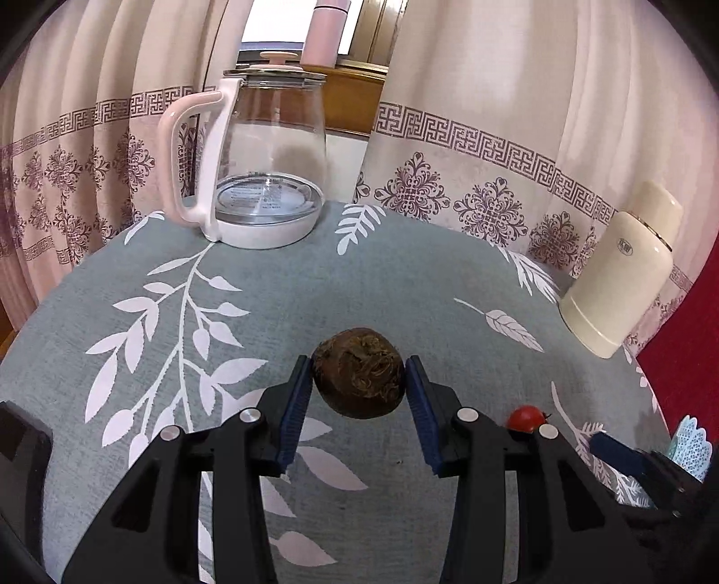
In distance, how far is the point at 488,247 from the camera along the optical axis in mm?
395

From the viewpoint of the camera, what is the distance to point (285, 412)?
0.078 metres

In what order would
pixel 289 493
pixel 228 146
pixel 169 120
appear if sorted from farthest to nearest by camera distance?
pixel 228 146 > pixel 169 120 > pixel 289 493

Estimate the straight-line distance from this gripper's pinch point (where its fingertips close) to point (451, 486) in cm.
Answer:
10.0

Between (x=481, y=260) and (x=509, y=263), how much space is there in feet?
0.195

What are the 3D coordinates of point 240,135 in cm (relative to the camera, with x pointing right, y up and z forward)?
(-11.0, 15.0, 21.2)

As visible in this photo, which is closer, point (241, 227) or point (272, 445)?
point (272, 445)

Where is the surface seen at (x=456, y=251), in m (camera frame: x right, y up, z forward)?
(0.138, 0.060, 0.361)

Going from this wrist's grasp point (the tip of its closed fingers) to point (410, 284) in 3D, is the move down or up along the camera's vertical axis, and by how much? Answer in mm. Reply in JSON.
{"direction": "up", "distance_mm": 46}

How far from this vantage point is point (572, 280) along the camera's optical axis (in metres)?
0.425

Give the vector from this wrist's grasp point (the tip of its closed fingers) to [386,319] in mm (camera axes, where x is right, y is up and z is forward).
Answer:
(25, 14, 102)

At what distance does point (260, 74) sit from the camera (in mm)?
175

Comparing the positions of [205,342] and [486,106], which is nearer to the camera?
[205,342]

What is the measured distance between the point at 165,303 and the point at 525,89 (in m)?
0.566

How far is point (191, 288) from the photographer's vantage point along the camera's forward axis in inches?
8.06

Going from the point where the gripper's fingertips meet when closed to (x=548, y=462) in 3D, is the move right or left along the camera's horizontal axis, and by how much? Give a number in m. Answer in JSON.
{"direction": "right", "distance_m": 0.050}

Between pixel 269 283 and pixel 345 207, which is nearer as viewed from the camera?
pixel 269 283

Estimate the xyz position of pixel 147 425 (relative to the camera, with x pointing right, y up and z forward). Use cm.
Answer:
(-12.2, -7.6, 11.3)

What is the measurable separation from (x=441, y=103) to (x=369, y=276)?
315mm

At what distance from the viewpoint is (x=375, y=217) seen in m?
0.380

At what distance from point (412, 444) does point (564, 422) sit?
0.495 ft

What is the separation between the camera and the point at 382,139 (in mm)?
360

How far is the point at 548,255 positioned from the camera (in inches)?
19.07

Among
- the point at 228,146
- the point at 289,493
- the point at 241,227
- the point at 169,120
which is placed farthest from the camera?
the point at 241,227

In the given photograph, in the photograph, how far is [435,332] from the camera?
0.758 ft

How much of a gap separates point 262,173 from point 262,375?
0.640 feet

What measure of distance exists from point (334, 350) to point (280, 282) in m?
0.143
